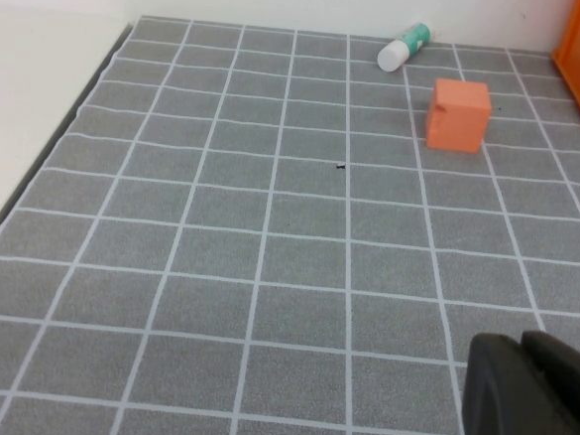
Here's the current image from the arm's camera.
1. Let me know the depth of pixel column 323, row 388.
Around 27.1 cm.
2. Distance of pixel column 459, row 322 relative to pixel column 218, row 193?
They're about 16.3 cm apart.
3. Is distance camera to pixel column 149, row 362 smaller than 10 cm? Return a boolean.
false
